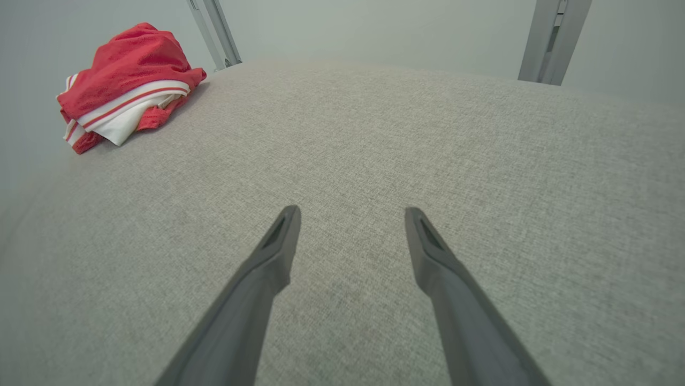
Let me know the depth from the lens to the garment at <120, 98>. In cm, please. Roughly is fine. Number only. 29
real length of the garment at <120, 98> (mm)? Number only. 179
